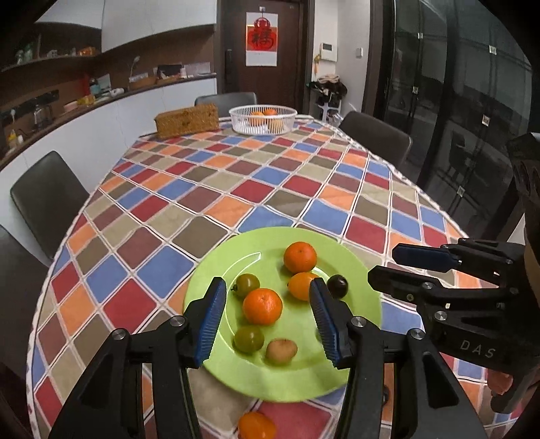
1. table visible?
Yes.
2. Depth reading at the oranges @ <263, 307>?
18.9 centimetres.
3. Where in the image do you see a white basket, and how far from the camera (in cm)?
<263, 119>, 65.4 centimetres
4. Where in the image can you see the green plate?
<236, 374>
